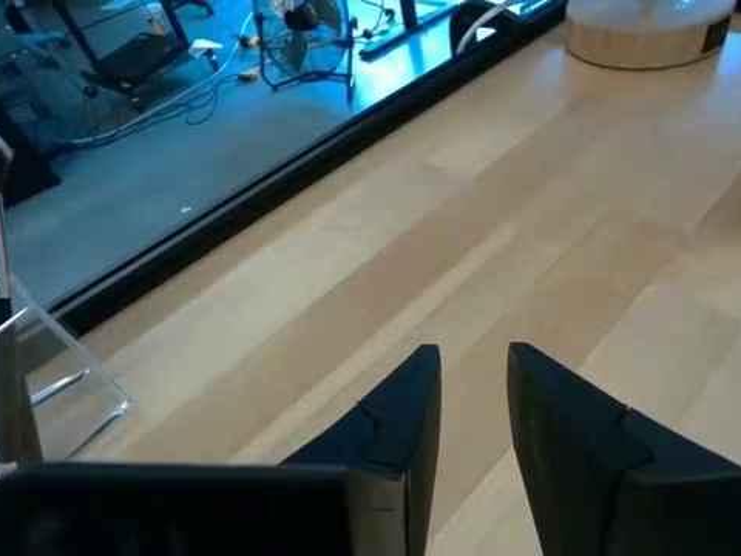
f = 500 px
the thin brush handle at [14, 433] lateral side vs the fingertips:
Left
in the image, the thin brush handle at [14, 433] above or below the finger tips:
Below
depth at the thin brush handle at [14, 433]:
0.225 m
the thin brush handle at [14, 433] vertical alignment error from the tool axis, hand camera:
Down by 0.086 m
